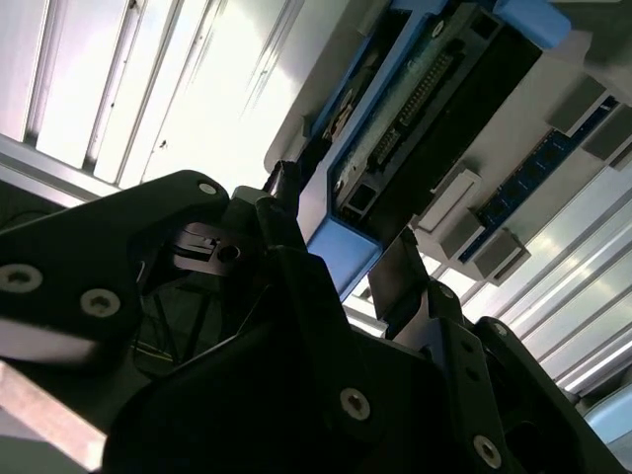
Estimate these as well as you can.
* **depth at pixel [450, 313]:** 0.11 m
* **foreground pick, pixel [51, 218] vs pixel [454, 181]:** pixel [51, 218]
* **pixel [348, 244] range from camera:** 0.12 m
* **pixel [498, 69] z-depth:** 0.10 m
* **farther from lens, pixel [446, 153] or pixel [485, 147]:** pixel [485, 147]
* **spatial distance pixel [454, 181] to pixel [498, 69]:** 0.17 m
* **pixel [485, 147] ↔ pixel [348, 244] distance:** 0.19 m
